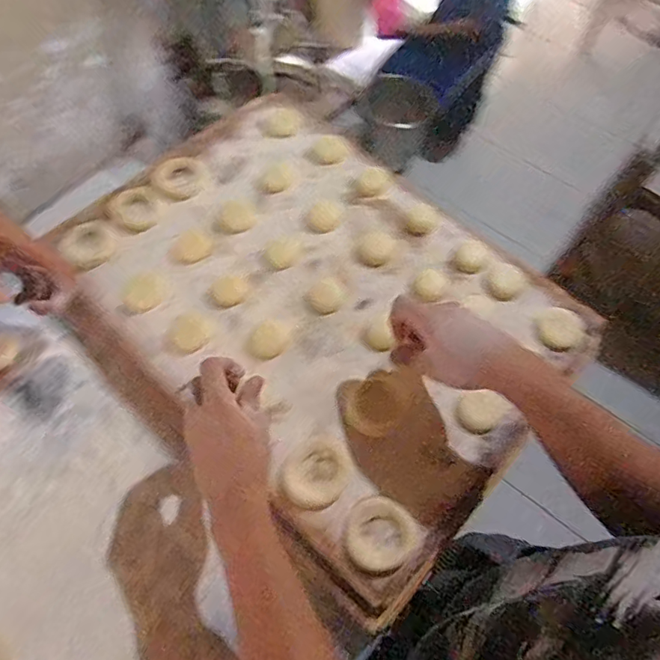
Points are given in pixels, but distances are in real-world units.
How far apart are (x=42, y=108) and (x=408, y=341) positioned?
70.86 inches

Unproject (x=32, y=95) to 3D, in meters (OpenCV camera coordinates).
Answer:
(-1.020, -0.805, 1.661)

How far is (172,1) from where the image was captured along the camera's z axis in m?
1.431

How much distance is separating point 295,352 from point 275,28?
1698 millimetres

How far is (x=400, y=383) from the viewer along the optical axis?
0.538 m

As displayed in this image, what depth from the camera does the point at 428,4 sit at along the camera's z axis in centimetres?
210.1

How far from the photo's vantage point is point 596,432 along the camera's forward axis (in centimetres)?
41.6

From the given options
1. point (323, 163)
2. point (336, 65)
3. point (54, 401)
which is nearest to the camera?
point (54, 401)

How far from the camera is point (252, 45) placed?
1.824 m

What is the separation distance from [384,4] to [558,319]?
1.714m

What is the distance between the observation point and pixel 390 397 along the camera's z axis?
53.2 cm

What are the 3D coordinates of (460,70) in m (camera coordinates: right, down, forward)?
(0.556, -1.105, 2.063)

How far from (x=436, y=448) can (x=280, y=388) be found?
7.06 inches

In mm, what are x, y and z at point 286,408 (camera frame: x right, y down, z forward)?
(-48, 86, 526)

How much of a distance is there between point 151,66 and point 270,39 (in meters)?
0.474

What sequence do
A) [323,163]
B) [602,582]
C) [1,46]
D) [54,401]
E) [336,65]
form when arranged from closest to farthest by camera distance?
1. [602,582]
2. [54,401]
3. [323,163]
4. [1,46]
5. [336,65]

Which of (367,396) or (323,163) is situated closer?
(367,396)

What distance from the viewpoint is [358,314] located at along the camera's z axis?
58.2 centimetres

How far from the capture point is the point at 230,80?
1.608 meters

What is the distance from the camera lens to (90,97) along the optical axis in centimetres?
172.0

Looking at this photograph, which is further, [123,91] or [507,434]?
[123,91]

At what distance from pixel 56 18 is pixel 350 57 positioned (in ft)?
3.500

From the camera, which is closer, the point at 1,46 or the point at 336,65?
the point at 1,46
